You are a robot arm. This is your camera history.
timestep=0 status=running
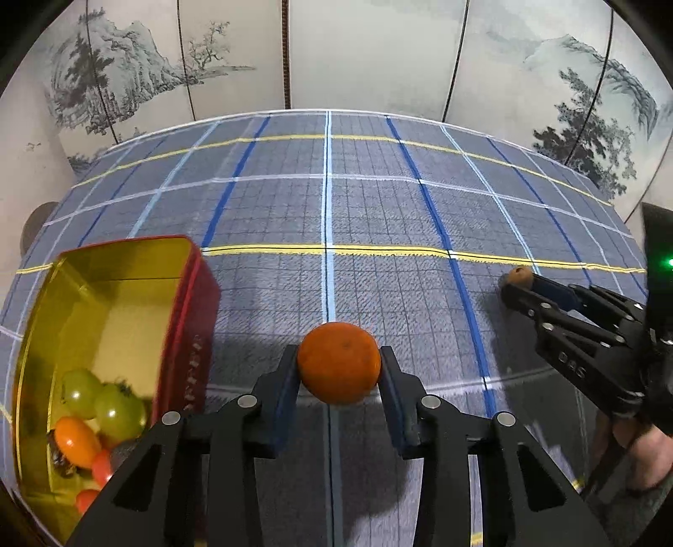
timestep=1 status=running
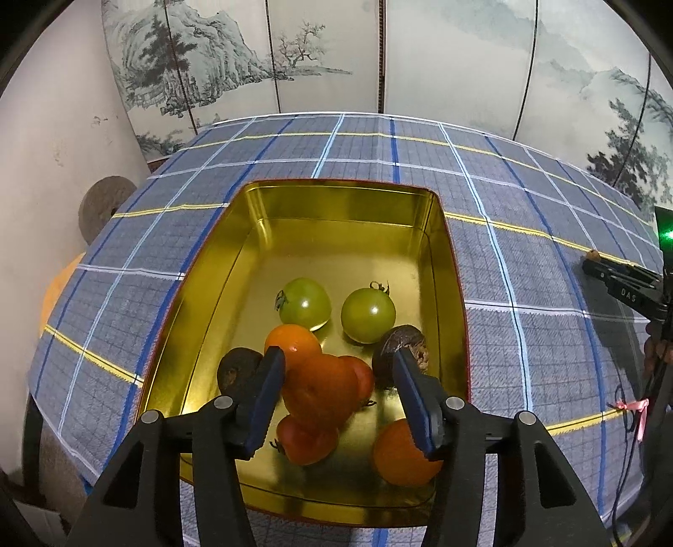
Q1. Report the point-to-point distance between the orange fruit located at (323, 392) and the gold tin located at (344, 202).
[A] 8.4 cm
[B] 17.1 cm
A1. [B]

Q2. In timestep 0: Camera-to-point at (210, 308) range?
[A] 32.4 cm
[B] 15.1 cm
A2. [B]

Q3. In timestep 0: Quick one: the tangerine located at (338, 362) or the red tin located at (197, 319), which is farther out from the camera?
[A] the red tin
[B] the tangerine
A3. [A]

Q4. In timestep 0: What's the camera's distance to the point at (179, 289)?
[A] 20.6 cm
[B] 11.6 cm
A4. [B]

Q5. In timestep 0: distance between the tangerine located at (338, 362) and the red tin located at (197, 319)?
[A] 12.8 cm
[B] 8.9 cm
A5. [B]

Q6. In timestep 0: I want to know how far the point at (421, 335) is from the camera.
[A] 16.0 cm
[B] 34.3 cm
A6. [A]

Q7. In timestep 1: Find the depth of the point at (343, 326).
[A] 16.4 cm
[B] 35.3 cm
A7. [A]

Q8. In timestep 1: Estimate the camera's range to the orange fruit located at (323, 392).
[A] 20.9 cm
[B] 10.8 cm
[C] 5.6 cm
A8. [B]

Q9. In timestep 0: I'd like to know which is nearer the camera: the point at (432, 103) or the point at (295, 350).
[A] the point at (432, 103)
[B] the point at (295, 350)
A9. [B]

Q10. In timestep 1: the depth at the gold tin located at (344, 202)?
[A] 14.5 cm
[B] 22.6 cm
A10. [B]

